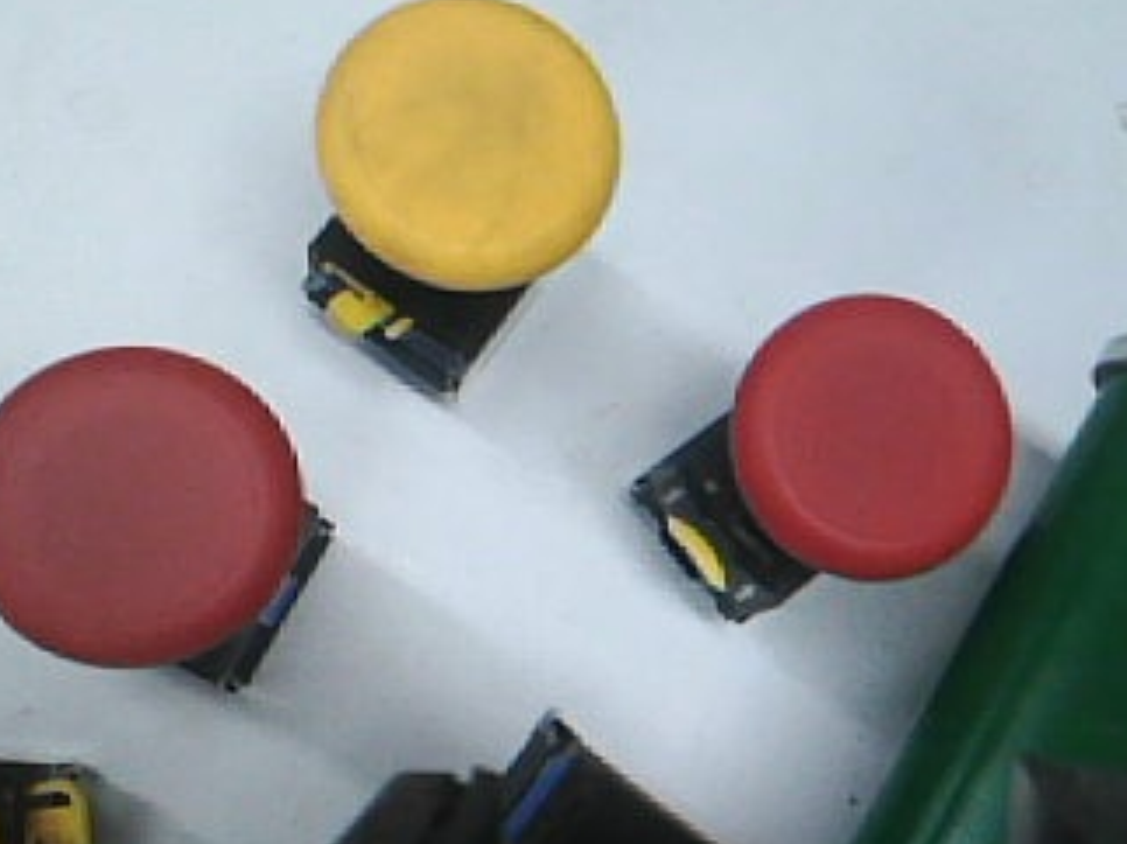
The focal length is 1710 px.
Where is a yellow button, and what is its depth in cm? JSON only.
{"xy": [470, 131], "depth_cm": 21.6}
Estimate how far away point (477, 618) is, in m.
0.28
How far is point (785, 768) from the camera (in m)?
0.29
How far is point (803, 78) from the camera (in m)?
0.31
